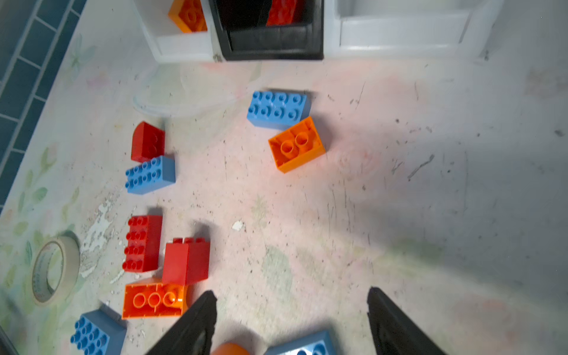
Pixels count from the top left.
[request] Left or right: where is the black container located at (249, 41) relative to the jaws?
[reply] Going by the photo, left.
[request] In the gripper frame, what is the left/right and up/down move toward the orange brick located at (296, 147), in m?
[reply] Go 0.009 meters right and 0.028 meters up.
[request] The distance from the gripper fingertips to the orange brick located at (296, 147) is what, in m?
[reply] approx 0.137 meters
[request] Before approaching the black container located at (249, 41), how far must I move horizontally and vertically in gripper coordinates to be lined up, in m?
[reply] Move 0.043 meters left and 0.121 meters up.
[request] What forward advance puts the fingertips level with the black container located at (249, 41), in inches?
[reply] 7.7 inches forward.
